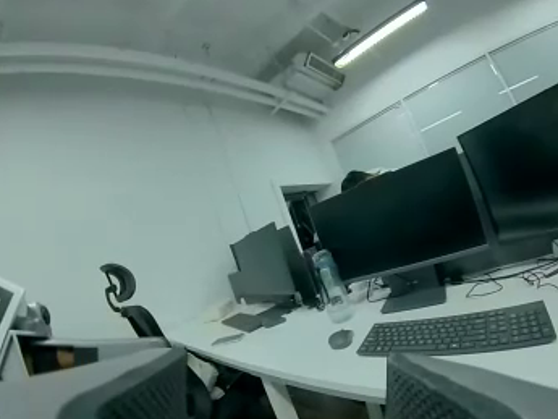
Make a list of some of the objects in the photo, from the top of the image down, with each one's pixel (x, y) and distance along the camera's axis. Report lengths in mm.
black computer monitor: [397, 225]; 754 mm
black computer monitor: [264, 274]; 1212 mm
clear plastic bottle: [338, 308]; 816 mm
black keyboard: [382, 330]; 589 mm
black computer mouse: [342, 338]; 635 mm

